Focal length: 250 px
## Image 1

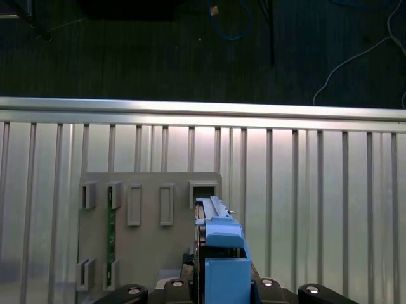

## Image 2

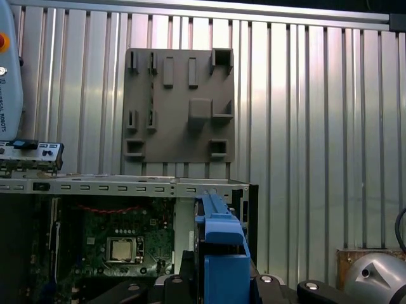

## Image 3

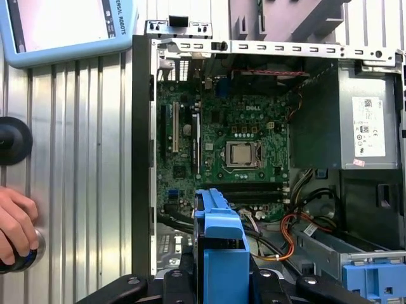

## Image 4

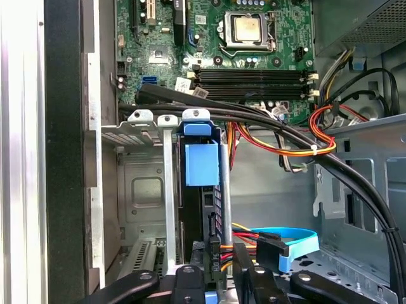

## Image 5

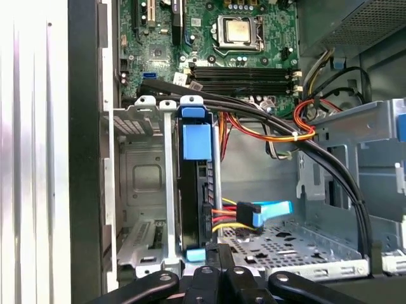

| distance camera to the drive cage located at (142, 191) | 33.0 centimeters |
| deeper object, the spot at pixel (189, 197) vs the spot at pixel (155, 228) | the spot at pixel (155, 228) |
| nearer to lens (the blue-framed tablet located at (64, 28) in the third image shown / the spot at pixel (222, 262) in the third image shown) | the spot at pixel (222, 262) in the third image shown |
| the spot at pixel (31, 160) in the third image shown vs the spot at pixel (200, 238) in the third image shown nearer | the spot at pixel (200, 238) in the third image shown |
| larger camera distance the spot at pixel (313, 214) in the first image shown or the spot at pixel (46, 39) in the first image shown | the spot at pixel (46, 39) in the first image shown |
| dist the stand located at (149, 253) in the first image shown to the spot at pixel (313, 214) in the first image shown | 25.2 centimeters |
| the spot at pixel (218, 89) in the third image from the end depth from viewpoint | 43.4 centimeters |
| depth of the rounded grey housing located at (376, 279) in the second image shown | 43.4 centimeters |
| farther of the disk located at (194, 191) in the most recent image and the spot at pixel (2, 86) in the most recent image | the spot at pixel (2, 86) in the most recent image |
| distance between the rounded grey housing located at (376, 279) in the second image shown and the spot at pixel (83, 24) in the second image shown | 70.8 centimeters |
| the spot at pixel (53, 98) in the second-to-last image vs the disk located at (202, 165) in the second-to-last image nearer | the spot at pixel (53, 98) in the second-to-last image |
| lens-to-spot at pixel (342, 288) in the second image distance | 47.5 centimeters |
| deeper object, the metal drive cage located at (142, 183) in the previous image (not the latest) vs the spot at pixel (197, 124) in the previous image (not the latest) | the metal drive cage located at (142, 183) in the previous image (not the latest) |
